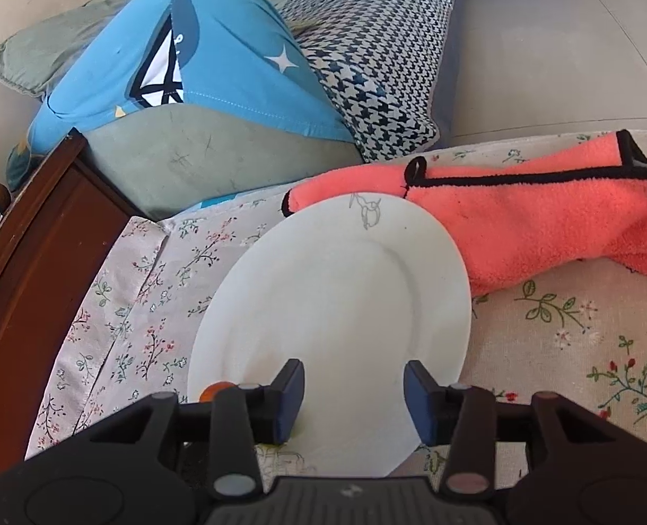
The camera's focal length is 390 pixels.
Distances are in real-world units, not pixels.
The direct distance between pixel [168, 400] and pixel [477, 16] works out to 1.52 meters.
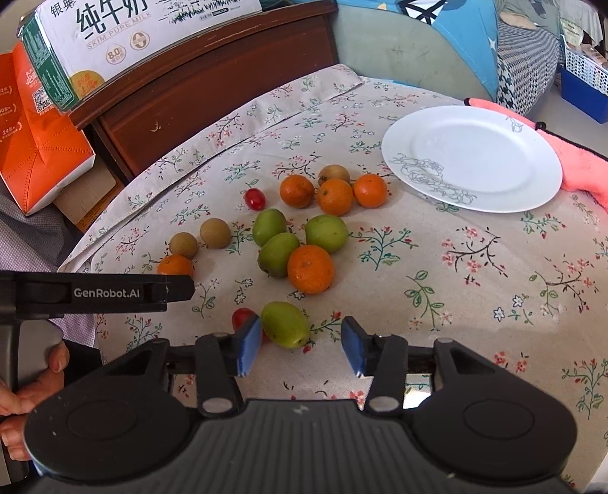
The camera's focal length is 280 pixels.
The direct distance between pixel [154, 323] and pixel [225, 479] works out to 0.23 meters.
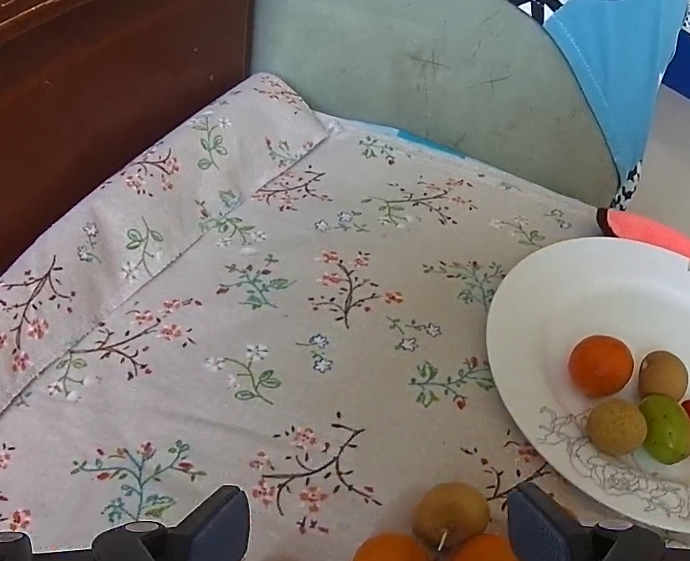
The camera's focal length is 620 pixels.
The direct distance between pixel [242, 209] and pixel [465, 492] works out to 0.25 meters.
